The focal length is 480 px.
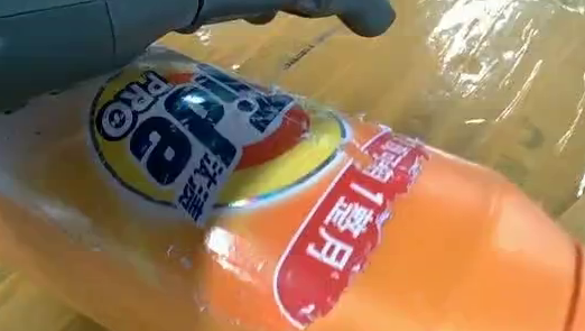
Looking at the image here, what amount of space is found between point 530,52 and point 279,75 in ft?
0.434

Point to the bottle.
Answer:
(364, 257)

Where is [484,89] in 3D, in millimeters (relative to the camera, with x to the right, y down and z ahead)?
(92, -37, 236)

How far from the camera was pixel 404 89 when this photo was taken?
23.7 centimetres

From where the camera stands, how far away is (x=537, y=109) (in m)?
0.227

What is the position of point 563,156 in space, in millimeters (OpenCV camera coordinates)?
(114, -4, 208)

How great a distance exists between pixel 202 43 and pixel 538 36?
0.183 m

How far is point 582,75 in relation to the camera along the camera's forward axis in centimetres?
24.2

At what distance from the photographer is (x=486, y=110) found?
0.226m

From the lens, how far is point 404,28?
0.895 ft

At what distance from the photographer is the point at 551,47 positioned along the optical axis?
0.848 feet

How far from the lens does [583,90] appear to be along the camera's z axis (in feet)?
0.774

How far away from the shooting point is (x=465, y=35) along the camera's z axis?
26.7 centimetres

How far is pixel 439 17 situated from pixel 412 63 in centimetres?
5.0
